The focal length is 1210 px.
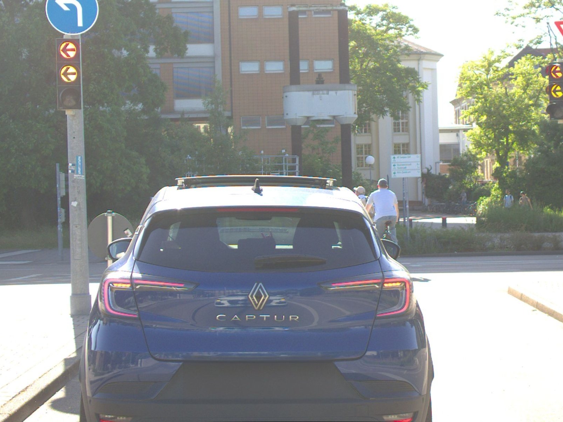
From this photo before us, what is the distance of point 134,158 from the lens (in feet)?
178

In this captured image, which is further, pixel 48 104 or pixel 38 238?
pixel 48 104

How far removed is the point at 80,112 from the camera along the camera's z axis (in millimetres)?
53802

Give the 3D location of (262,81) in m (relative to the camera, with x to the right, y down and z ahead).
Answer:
(-1.24, -8.50, 79.46)

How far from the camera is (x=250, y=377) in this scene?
19.0 ft

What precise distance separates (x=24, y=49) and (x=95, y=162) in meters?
6.06

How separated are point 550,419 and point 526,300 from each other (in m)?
8.48

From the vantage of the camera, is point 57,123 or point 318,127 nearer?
point 57,123

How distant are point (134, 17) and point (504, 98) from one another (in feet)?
94.7

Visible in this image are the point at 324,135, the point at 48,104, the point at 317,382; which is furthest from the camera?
the point at 324,135

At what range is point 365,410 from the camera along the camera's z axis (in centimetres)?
569

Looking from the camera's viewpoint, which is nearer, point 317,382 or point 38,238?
point 317,382

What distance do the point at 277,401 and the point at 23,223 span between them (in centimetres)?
5269

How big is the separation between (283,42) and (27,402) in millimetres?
72354

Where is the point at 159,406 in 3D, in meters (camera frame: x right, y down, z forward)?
(-0.57, 0.91, 5.67)

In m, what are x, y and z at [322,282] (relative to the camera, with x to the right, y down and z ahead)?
(0.20, 0.34, 5.78)

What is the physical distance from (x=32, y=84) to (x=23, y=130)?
10.5ft

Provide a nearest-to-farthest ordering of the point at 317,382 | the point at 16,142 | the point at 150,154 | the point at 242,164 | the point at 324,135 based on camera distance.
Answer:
the point at 317,382 → the point at 242,164 → the point at 16,142 → the point at 150,154 → the point at 324,135

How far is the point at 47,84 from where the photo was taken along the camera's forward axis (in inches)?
2115

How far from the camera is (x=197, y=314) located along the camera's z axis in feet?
18.7

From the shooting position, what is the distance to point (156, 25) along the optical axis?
59.8 m

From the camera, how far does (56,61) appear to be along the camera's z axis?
51.8 metres

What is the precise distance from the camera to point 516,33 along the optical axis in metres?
71.9
